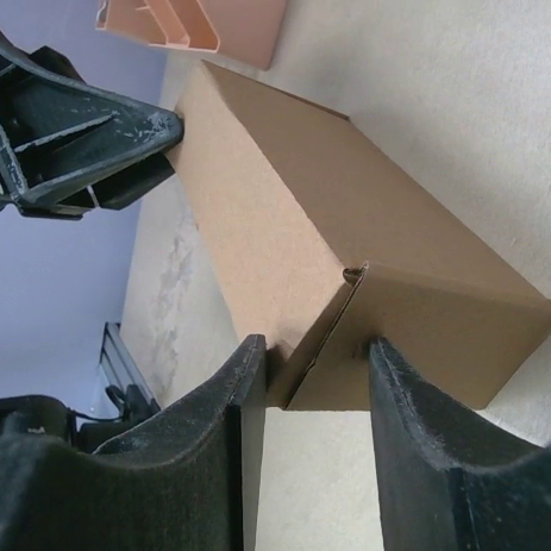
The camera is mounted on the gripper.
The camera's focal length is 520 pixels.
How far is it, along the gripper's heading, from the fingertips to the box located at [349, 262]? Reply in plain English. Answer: The gripper's remaining advance to be level with the box located at [349, 262] is 0.7 centimeters.
